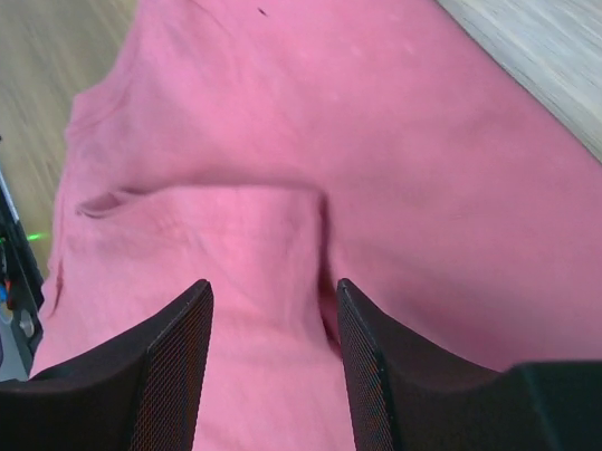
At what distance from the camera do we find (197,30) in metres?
0.236

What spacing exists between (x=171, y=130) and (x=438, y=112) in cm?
16.3

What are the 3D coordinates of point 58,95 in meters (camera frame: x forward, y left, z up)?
(0.360, 0.203, 0.109)

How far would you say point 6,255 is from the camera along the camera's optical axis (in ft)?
1.507

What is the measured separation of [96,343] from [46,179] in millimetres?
161

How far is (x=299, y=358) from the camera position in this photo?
212 millimetres

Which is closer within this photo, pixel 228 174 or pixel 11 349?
pixel 228 174

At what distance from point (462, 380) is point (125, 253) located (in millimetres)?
284

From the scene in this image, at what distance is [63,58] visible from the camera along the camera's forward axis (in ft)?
1.142

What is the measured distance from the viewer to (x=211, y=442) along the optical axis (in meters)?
0.264

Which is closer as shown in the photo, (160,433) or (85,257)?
(160,433)

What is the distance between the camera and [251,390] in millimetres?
237

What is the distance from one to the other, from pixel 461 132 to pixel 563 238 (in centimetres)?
4.7

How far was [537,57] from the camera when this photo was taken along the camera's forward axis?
13.6 cm

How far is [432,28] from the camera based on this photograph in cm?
15.4

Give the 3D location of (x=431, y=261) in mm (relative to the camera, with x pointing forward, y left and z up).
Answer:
(164, -49, -14)

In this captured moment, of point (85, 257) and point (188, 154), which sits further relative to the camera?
point (85, 257)

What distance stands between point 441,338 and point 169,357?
0.357 feet

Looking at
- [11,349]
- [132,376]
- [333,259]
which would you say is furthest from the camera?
[11,349]

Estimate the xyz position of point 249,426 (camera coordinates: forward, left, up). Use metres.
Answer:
(0.241, 0.029, -0.112)

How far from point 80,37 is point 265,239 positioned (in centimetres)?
23.8

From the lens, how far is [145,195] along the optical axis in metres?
0.271

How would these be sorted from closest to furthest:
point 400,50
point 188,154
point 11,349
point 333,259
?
point 400,50, point 333,259, point 188,154, point 11,349
